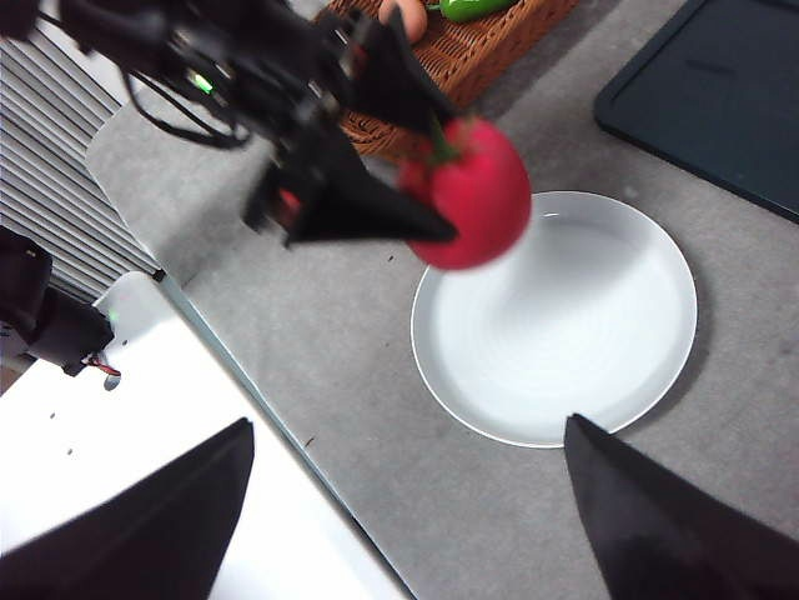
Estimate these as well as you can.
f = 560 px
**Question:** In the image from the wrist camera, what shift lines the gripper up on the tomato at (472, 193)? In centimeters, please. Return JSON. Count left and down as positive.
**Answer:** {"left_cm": -3.0, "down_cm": -2.1}

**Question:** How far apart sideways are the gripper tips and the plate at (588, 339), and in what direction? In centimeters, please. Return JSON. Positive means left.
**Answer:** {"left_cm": -11.7}

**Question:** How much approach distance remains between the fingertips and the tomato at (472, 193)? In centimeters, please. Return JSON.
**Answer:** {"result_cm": 16.9}

